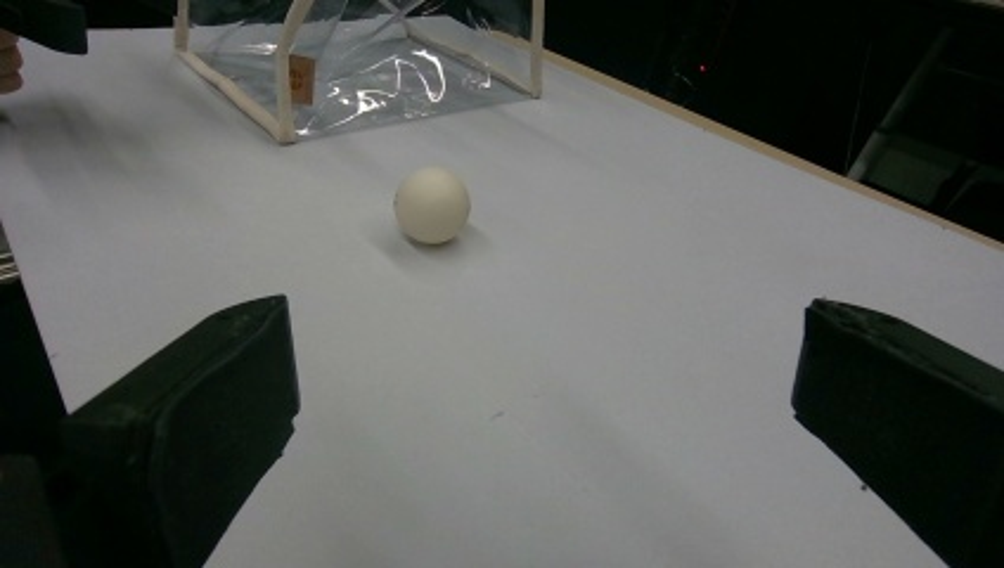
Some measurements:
- Before I do anything, I need to know how wide the smooth cream-white ball is. Give it in metres. Leave out the unit.
= 0.039
- Camera-to-smooth cream-white ball range (metres)? Leave out the unit.
= 0.258
